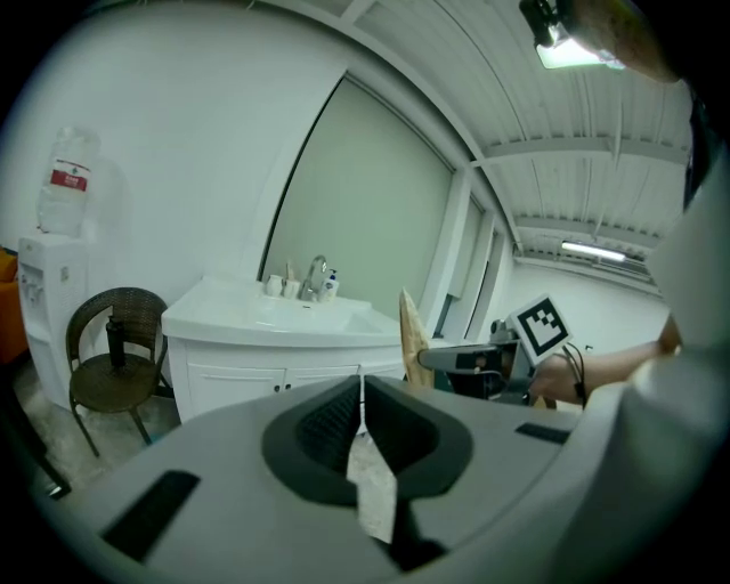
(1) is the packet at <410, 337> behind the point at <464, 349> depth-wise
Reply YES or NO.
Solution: YES.
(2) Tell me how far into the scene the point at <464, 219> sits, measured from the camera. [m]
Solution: 1.759 m.
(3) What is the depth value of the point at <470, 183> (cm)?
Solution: 170.8 cm.
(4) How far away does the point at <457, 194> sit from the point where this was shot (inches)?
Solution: 66.0 in.
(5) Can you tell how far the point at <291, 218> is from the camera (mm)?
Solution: 941 mm.
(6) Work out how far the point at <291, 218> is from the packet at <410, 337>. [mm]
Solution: 1003 mm.
